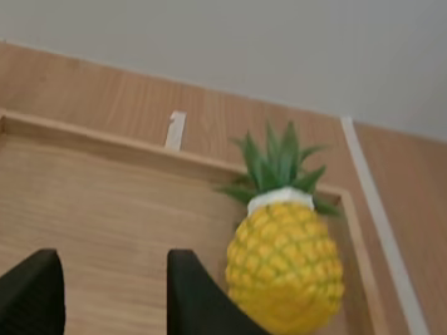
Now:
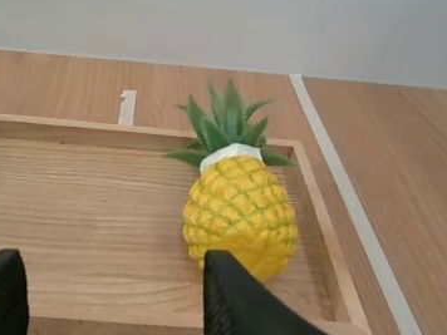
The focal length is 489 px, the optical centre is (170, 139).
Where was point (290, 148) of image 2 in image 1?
[338, 197]
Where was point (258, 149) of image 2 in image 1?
[310, 197]
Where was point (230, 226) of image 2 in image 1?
[278, 276]
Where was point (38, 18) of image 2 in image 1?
[98, 28]
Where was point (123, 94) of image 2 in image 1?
[173, 116]
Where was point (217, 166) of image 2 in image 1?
[268, 209]
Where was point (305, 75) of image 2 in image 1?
[356, 120]
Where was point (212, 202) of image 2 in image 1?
[262, 248]
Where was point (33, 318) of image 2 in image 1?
out of view
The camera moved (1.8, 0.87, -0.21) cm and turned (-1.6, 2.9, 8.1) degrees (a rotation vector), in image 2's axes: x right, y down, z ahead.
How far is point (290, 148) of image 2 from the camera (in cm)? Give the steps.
Same point in image 1: (338, 197)
Lens distortion: small
With the camera's turn undone = (338, 197) rotated by (1.6, -2.9, -8.1) degrees = (316, 160)
Shift in x = 316 - 290 = 26 px
Pixels from centre = 316 - 170 = 146 px
Depth = (focal length * move right - pixels from centre * move ahead) / shift = (489 * 1.8 - 146 * (-0.21)) / 26 = (880.2 - (-30.66)) / 26 = 910.86 / 26 = 35.0 cm
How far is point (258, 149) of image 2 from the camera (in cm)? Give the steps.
Same point in image 1: (310, 197)
Lens distortion: small
With the camera's turn undone = (310, 197) rotated by (1.6, -2.9, -8.1) degrees = (289, 164)
Shift in x = 289 - 258 = 31 px
Pixels from centre = 289 - 170 = 119 px
Depth = (focal length * move right - pixels from centre * move ahead) / shift = (489 * 1.8 - 119 * (-0.21)) / 31 = (880.2 - (-24.99)) / 31 = 905.19 / 31 = 29.2 cm
